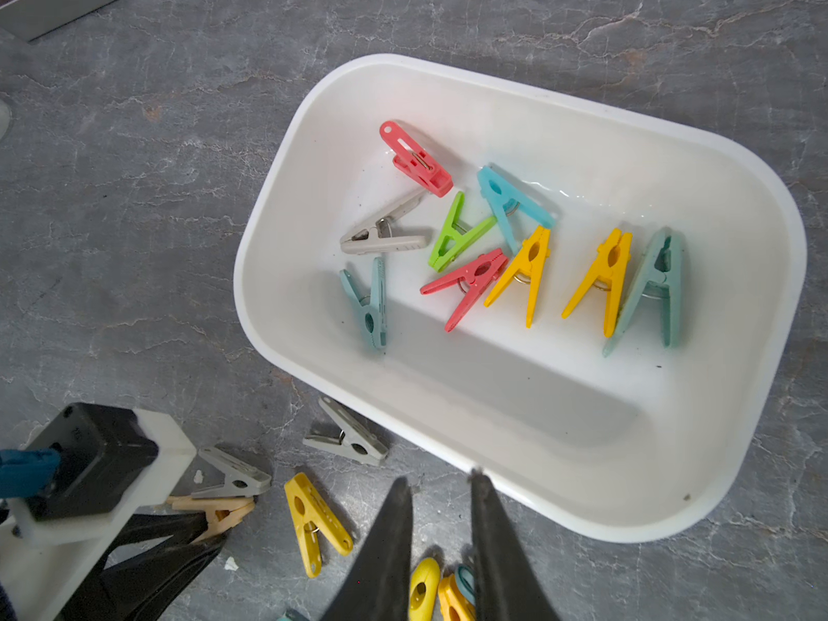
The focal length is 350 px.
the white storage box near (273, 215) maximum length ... 24 centimetres.
